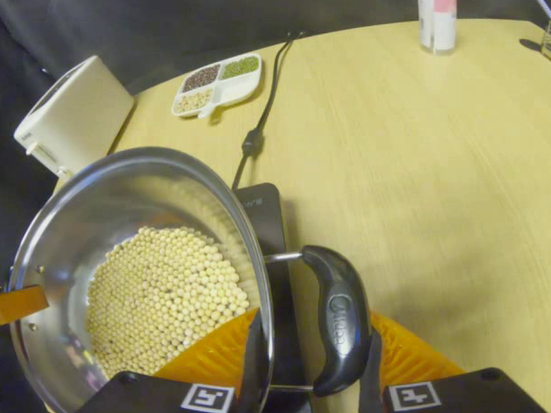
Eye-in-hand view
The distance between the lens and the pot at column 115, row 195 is 0.232 meters.
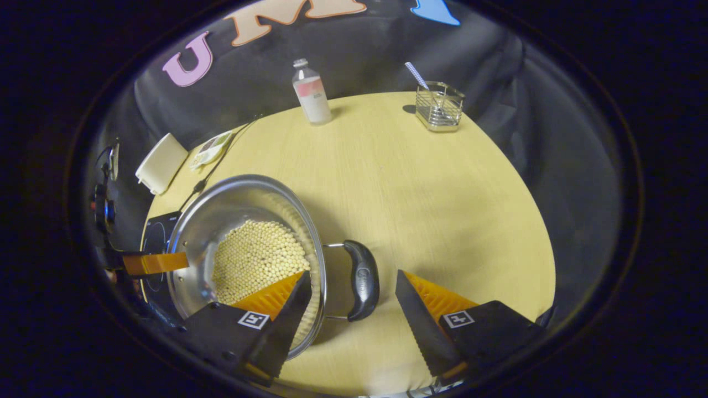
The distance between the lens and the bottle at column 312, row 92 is 0.302 meters.
